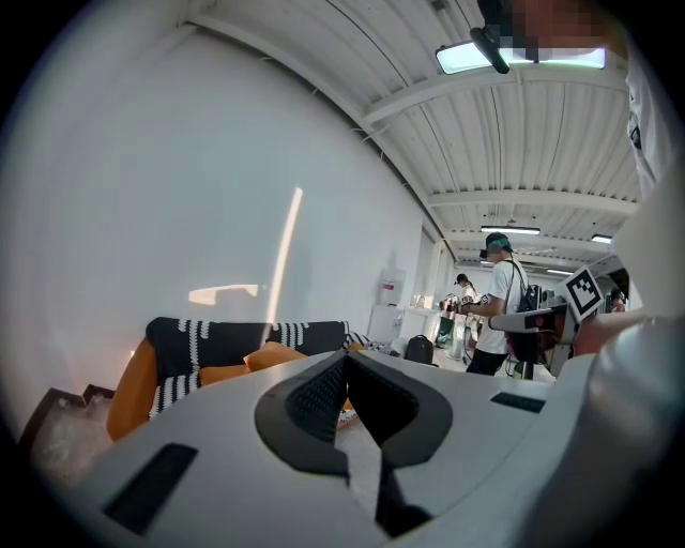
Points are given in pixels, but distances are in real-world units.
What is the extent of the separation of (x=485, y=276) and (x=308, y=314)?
238.86 inches

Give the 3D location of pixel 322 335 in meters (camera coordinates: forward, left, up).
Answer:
(1.338, 0.188, -0.534)

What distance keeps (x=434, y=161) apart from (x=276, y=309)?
102.50 inches

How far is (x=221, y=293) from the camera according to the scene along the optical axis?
32.88 inches

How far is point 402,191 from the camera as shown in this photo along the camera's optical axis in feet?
7.397

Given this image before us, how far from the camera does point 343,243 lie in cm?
150.1

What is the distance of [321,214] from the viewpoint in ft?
4.230

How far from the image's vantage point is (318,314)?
138.8cm

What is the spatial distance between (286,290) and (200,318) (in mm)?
598

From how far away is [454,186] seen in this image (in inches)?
85.65

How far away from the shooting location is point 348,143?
138.3 cm

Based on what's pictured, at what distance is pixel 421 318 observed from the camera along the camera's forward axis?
8.063 feet

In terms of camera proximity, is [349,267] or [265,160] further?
[349,267]

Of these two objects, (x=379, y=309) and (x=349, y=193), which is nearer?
(x=349, y=193)

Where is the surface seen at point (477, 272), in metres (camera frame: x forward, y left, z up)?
(4.703, -4.666, 0.056)

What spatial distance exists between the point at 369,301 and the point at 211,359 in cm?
162.1

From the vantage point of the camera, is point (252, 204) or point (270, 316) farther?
point (270, 316)
